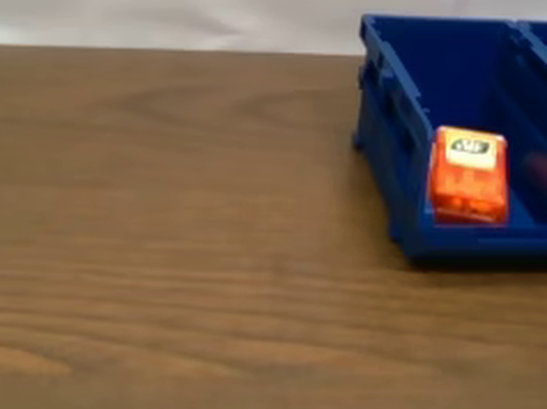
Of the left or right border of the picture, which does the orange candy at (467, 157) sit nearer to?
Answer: Right.
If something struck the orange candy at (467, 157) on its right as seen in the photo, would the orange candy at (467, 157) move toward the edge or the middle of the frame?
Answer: The middle.
